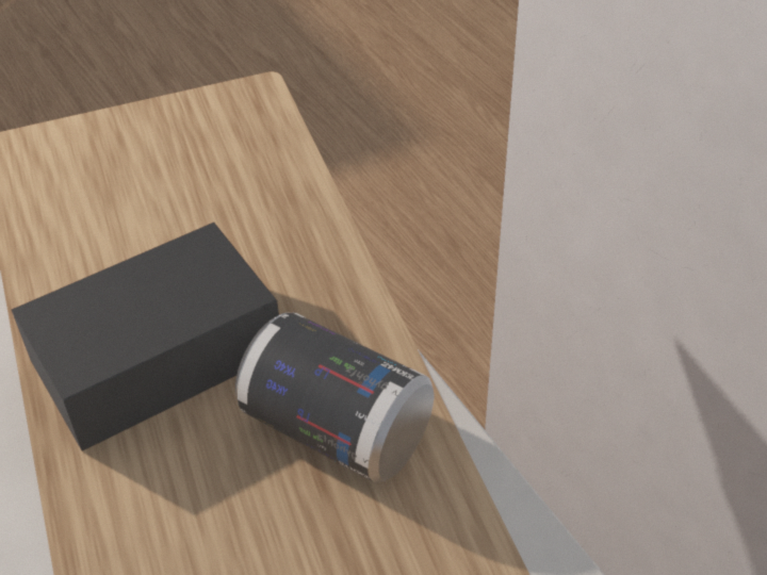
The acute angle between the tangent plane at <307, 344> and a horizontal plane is 3 degrees.
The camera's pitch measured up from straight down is 43 degrees.
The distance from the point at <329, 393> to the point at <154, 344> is 13 centimetres.
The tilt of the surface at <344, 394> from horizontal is 27 degrees.
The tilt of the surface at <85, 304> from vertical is 90 degrees.
